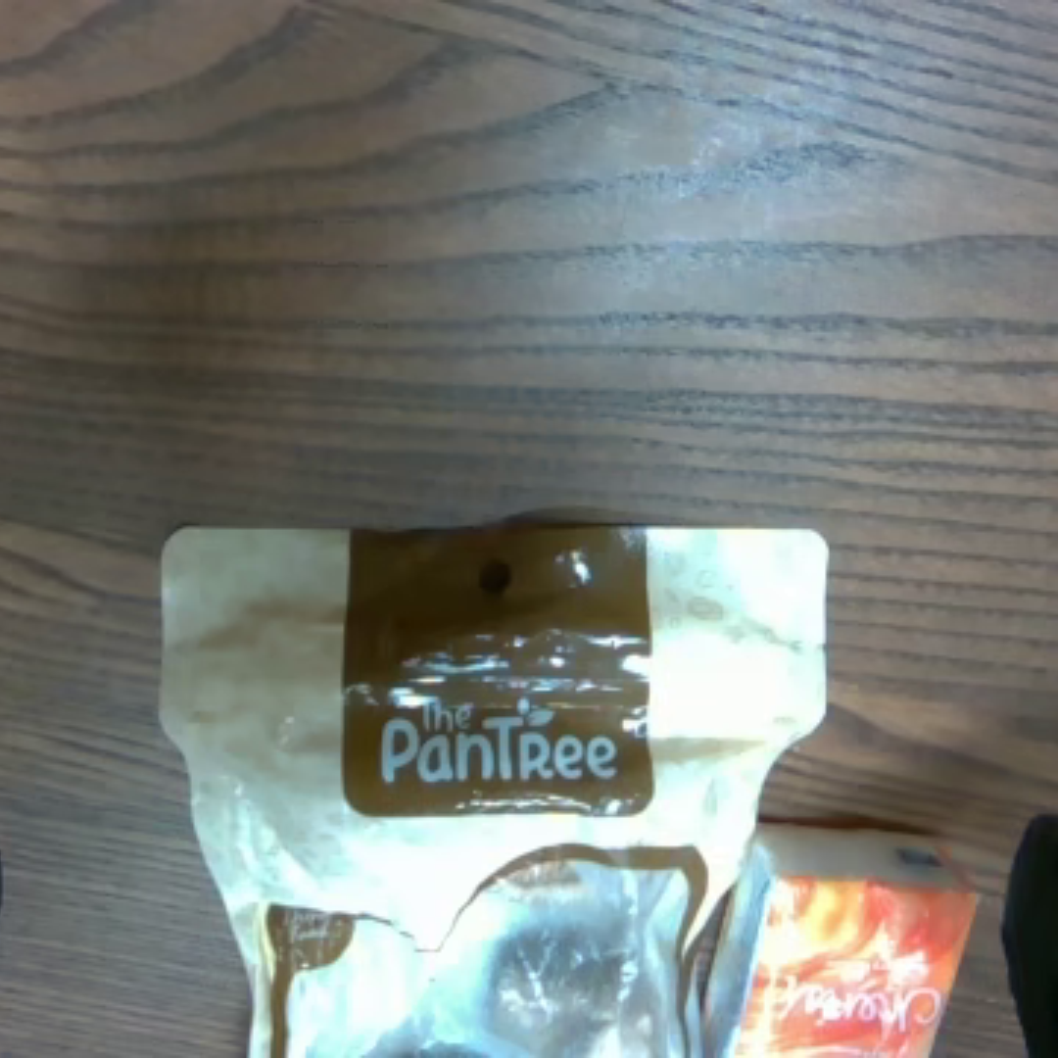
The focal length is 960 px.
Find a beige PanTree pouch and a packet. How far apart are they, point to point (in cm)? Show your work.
Beige PanTree pouch: at (486, 709), depth ≈ 21.2 cm
Packet: at (850, 900), depth ≈ 22.6 cm
Gap in the image plane ≈ 9.9 cm
Depth gap = 22.6 - 21.2 = 1.4 cm
Distance = √(gap in the image plane² + depth gap²) = √(9.9² + 1.4²) = 10.0 cm
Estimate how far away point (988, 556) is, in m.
0.226
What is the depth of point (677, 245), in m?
0.204
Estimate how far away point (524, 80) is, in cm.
19.4
